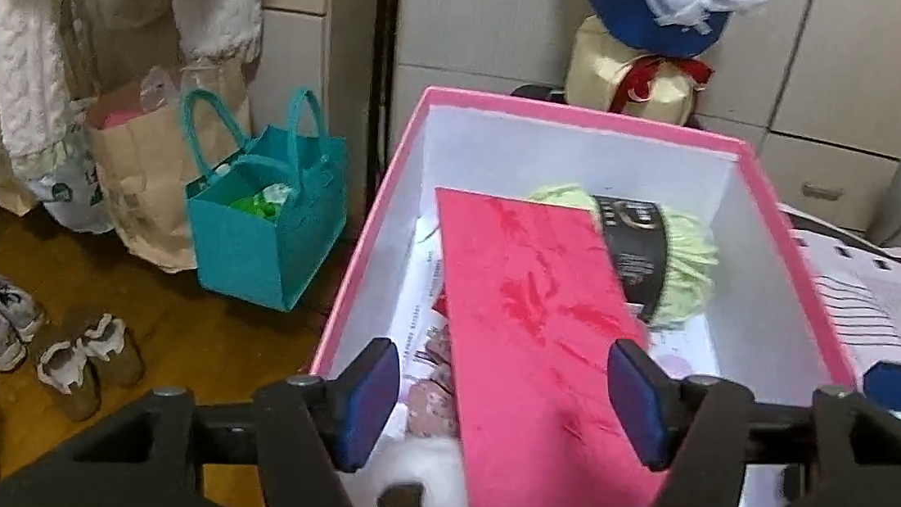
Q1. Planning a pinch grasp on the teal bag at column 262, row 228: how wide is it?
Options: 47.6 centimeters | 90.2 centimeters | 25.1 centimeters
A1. 25.1 centimeters

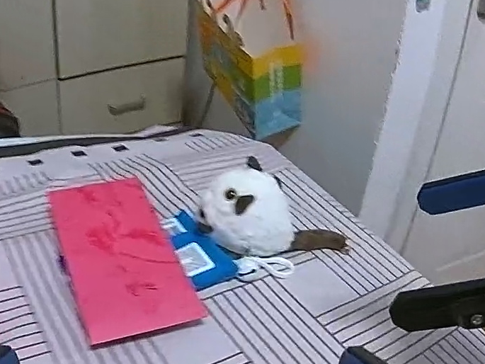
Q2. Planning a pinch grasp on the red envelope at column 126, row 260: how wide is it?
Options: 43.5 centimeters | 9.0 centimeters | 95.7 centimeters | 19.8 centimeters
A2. 9.0 centimeters

